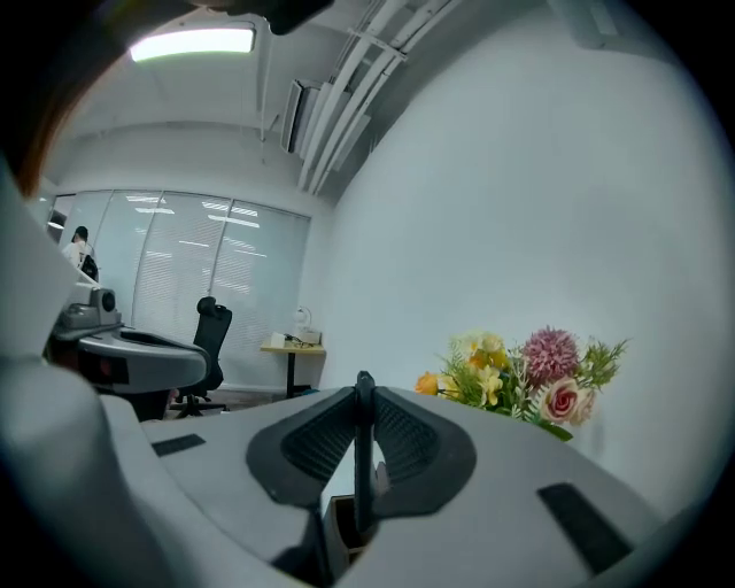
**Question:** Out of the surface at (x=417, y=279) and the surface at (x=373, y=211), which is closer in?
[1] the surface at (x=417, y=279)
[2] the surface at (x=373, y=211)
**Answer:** 1

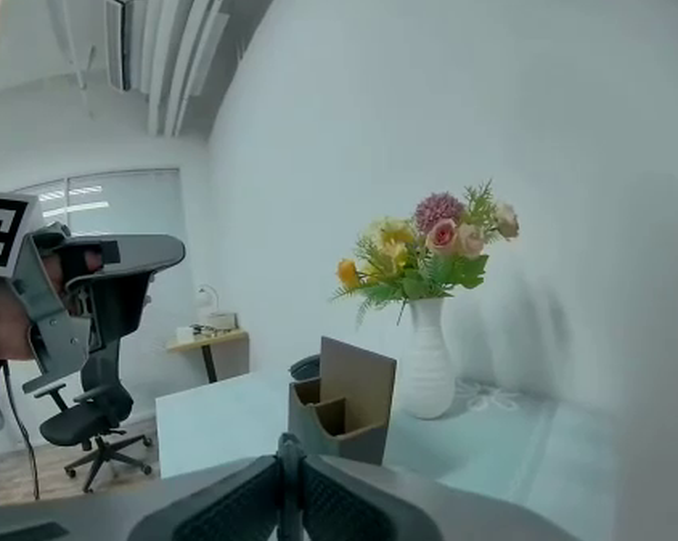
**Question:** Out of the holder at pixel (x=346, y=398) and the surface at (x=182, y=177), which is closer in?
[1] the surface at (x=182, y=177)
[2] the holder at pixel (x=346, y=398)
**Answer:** 2

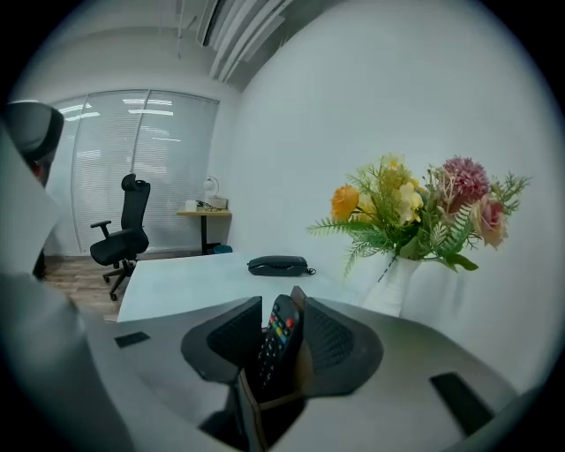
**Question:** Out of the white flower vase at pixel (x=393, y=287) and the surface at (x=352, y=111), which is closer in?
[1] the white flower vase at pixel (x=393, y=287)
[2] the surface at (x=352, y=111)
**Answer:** 1

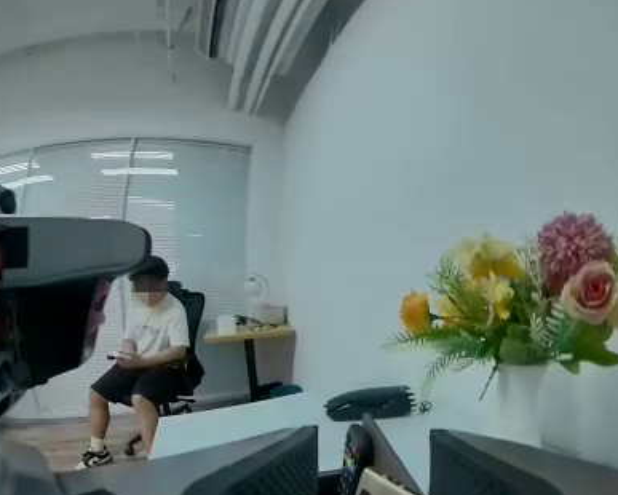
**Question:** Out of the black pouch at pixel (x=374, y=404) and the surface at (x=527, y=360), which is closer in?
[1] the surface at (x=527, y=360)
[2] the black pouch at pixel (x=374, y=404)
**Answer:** 1

